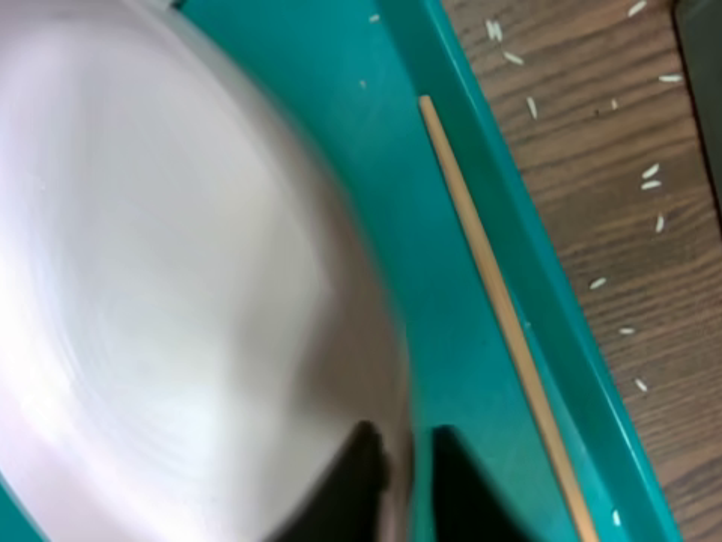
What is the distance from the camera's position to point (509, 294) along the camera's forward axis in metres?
0.164

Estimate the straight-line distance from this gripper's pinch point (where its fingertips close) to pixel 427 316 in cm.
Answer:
7.8

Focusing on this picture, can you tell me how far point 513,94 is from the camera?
0.157 m

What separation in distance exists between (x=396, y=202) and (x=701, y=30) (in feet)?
0.352

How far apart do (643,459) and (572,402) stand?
1.16 inches

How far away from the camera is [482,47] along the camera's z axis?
6.14 inches

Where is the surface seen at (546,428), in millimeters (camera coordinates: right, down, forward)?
(67, 57, 171)

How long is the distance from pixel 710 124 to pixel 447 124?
0.084 metres

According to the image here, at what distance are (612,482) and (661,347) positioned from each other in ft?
0.174

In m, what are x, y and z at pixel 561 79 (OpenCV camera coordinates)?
(0.066, -0.063, 0.155)

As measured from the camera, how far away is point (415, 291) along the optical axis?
0.168 metres

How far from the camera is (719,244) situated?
0.156 meters

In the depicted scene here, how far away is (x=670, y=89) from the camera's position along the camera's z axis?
151mm

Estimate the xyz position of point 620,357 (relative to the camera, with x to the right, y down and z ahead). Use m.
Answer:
(0.092, 0.031, 0.165)

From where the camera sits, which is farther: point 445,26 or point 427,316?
point 427,316

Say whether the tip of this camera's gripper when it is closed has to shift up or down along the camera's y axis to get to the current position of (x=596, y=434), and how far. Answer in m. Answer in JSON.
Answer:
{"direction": "down", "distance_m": 0.024}

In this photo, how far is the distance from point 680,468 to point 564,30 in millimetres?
162

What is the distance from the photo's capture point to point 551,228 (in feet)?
0.532

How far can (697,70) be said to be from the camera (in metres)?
0.144

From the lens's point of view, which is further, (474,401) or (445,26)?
(474,401)

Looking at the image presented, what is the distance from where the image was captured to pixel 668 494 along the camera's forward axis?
173 mm

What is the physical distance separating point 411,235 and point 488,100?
0.169 feet

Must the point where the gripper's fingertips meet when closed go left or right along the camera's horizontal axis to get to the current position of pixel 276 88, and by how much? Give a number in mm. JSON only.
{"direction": "left", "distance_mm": 35}

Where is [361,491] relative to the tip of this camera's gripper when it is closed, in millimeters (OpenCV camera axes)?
(-8, -4, -28)
